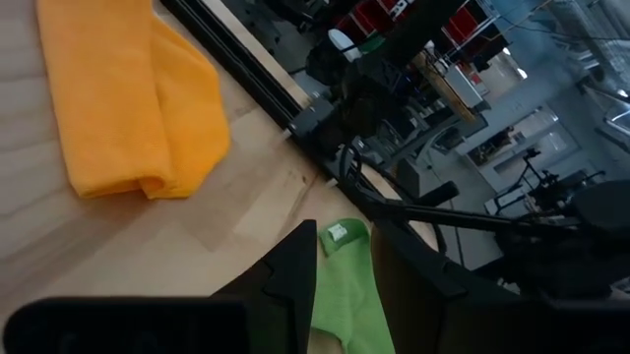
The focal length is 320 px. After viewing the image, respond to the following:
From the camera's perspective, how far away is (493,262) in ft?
1.772

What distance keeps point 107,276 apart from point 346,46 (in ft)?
8.182

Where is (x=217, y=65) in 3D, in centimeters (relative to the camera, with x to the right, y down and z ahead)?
(-15.2, -17.4, 48.3)

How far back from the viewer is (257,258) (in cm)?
32.8

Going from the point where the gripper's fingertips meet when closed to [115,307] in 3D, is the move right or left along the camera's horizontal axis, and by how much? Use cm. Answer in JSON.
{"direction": "left", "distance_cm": 3.2}

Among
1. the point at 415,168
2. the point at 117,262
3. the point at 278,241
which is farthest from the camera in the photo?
the point at 415,168

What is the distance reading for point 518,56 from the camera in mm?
4474

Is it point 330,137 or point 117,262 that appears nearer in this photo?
point 117,262

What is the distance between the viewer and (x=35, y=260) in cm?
19.8

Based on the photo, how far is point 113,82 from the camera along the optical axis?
294 mm

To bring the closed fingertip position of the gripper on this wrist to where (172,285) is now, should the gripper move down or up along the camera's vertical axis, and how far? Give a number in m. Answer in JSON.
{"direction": "down", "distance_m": 0.064}

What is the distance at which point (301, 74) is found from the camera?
2.497 meters

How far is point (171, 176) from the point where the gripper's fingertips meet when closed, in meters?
0.203

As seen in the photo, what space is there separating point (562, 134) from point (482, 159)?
44.16 inches

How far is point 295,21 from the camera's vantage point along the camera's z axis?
9.009ft

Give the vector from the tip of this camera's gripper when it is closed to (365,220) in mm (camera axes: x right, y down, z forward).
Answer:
(72, 50, 430)

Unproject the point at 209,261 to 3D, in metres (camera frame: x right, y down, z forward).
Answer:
(-0.097, 0.073, 0.286)

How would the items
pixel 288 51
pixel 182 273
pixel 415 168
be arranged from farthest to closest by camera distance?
pixel 415 168
pixel 288 51
pixel 182 273

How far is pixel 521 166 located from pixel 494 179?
0.429 m

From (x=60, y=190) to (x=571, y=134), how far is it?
5.974 metres

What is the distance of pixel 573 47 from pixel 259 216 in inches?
216.63

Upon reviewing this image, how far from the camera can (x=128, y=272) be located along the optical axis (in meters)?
0.232

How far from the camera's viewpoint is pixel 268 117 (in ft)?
1.653

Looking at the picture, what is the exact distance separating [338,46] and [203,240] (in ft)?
7.628

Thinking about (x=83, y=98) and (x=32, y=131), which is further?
(x=83, y=98)

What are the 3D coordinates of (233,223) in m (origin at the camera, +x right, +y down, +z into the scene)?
(-0.087, 0.045, 0.331)

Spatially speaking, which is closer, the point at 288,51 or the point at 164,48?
the point at 164,48
